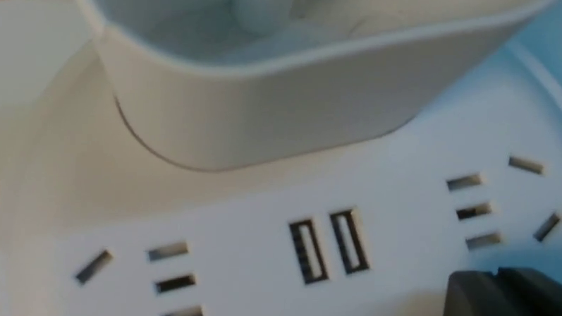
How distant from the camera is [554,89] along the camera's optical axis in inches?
5.71

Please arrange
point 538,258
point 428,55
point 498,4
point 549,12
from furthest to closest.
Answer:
1. point 549,12
2. point 538,258
3. point 498,4
4. point 428,55

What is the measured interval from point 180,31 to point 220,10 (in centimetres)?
1.0

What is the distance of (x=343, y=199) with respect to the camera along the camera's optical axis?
12.7cm

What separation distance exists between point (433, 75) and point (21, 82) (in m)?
0.099

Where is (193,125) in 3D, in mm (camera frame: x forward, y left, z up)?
(97, 13, 5)

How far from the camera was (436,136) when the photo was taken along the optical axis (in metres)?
0.133

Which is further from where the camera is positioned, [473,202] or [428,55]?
[473,202]

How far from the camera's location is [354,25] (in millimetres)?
140

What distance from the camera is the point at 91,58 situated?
0.424 feet

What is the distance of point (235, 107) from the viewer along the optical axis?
0.290ft

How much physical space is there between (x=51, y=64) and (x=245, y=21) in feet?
0.166

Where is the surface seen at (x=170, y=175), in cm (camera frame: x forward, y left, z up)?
(12.4, 2.2, -0.3)

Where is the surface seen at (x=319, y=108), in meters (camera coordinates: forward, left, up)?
(0.098, -0.006, 0.008)

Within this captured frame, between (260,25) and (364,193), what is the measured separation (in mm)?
41

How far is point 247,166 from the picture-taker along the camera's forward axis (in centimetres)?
12.5

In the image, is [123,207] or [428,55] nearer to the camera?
[428,55]

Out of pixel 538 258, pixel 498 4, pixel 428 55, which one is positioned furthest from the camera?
pixel 538 258

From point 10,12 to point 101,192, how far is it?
59 mm

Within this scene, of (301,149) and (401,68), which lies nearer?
(401,68)

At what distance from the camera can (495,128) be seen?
13.5 centimetres

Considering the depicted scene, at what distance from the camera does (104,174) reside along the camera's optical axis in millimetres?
123

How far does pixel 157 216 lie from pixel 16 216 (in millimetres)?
27
